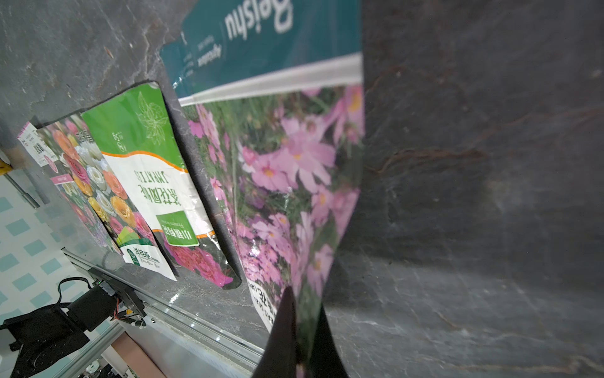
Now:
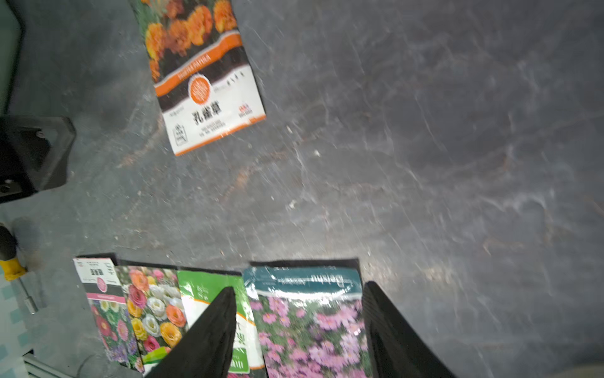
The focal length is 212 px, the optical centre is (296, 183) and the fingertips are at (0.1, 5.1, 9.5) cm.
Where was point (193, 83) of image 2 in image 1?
out of view
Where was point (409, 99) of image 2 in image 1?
out of view
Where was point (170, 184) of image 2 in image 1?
out of view
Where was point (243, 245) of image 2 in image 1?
[124, 19]
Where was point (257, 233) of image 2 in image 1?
out of view
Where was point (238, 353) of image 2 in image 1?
[181, 220]
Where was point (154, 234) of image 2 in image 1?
[42, 63]
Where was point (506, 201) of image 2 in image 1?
out of view
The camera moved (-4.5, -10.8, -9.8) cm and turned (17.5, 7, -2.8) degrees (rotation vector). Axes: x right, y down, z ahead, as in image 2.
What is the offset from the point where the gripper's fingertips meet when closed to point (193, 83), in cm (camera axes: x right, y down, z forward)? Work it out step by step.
Same point in image 1: out of view, so can't triangulate
Depth ≈ 19.7 cm
Right of the camera ≈ -9.6 cm
Down from the camera ≈ -8.7 cm
From the fingertips = (right, down, depth) − fingertips = (-9.6, -8.7, 19.7) − (0.1, 5.1, 9.5) = (-9.7, -13.8, 10.2) cm
Between the fingers? no
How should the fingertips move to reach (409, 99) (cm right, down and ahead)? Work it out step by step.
Same point in image 1: out of view, so can't triangulate
Depth ≈ 14.3 cm
Right of the camera ≈ 7.6 cm
Down from the camera ≈ -5.3 cm
From the fingertips = (right, down, depth) − fingertips = (7.6, -5.3, 14.3) − (0.1, 5.1, 9.5) = (7.5, -10.4, 4.8) cm
Between the fingers? no
